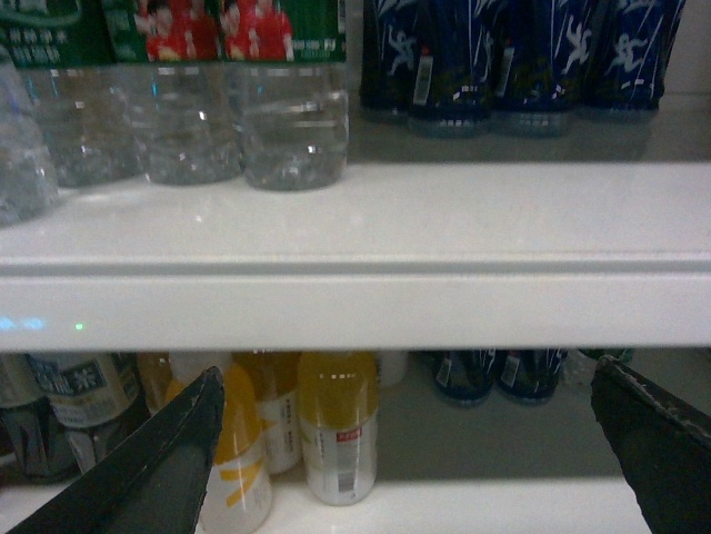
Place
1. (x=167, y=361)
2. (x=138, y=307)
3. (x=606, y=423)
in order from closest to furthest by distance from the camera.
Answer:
1. (x=606, y=423)
2. (x=138, y=307)
3. (x=167, y=361)

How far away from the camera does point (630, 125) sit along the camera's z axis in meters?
0.412

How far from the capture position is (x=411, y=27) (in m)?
0.386

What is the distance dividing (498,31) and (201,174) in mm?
253

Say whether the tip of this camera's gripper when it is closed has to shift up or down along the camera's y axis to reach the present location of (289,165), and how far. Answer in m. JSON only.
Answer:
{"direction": "up", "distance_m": 0.080}

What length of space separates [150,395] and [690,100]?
1.925ft

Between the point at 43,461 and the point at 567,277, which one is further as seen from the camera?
the point at 43,461

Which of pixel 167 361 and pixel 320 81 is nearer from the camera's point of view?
pixel 320 81

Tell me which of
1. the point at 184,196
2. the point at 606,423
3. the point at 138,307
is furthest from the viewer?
the point at 184,196

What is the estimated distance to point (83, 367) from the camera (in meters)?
0.327

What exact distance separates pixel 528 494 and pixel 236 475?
0.267m

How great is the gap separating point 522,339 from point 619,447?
0.100 metres

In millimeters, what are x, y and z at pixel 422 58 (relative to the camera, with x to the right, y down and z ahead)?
(44, -166, 347)

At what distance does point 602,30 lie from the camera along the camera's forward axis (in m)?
0.395

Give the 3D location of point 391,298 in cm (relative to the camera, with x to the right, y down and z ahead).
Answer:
(1.1, 1.0, 18.2)

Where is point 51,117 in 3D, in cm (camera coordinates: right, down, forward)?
(-16.5, -8.2, 23.5)

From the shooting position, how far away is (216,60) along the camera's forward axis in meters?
0.230

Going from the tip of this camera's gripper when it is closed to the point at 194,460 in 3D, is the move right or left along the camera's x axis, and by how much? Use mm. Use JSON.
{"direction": "left", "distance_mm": 41}

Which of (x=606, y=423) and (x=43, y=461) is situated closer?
(x=606, y=423)

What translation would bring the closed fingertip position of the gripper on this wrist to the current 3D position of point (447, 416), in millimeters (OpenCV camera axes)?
(82, 137, 398)

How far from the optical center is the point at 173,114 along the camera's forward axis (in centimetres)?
23.5

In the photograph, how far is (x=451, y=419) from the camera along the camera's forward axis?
49.4cm

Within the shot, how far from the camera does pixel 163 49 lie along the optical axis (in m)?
0.218

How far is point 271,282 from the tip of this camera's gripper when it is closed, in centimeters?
9.3

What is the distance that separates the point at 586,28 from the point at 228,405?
381 millimetres

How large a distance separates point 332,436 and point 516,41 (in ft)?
1.104

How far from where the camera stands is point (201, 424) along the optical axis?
0.283 ft
